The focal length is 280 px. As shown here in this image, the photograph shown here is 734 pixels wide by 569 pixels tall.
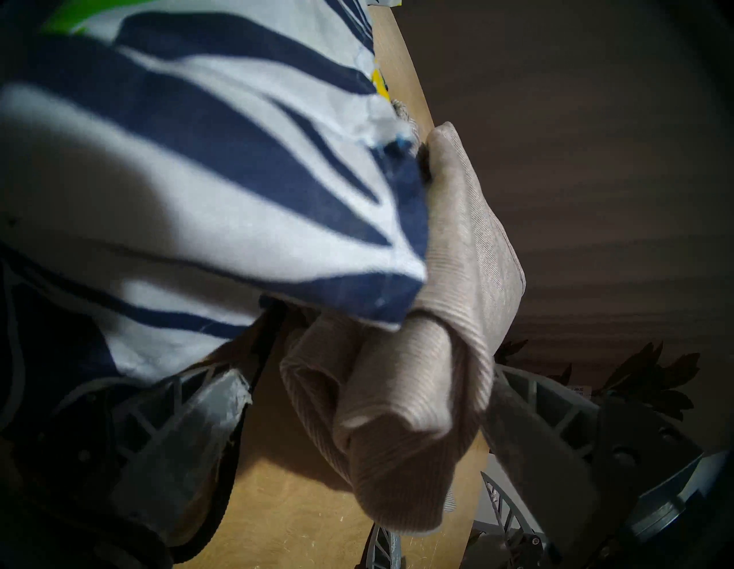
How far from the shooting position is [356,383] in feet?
0.228

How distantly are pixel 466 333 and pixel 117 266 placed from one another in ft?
0.237

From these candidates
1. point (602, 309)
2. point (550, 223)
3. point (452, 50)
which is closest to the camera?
point (452, 50)

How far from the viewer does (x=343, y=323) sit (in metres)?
0.085

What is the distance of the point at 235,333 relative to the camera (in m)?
0.068

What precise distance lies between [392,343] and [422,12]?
91.9cm

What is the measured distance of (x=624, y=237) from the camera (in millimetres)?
775

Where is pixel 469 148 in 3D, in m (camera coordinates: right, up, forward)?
(0.337, 0.417, 0.826)

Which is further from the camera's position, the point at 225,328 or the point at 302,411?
the point at 302,411

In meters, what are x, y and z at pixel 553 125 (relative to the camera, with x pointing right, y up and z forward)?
(0.535, 0.436, 0.681)

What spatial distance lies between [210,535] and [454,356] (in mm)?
128

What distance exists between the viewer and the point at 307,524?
145 mm

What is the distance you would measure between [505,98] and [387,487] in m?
0.926

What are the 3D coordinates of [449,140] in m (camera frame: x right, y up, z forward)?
(0.057, 0.092, 0.173)

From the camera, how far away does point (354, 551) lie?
18.0 centimetres

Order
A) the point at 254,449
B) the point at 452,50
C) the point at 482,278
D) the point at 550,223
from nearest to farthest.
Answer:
the point at 254,449, the point at 482,278, the point at 452,50, the point at 550,223

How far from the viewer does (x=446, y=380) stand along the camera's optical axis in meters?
0.060

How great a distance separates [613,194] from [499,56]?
0.522m

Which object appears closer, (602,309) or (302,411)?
(302,411)

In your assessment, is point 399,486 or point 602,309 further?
point 602,309

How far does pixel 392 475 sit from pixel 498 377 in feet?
0.142

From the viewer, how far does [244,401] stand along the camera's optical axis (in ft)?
0.315

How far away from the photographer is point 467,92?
720mm
